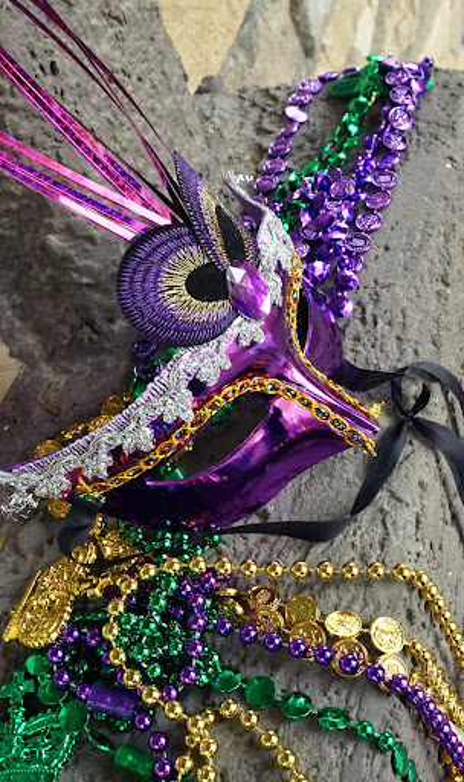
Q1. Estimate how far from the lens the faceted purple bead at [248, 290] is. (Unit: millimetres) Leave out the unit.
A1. 494

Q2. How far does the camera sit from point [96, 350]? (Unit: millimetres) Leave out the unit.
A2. 588

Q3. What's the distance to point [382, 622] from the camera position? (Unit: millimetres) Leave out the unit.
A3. 504

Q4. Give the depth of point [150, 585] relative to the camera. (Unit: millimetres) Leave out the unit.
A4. 518

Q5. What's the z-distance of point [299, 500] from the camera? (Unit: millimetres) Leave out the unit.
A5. 538

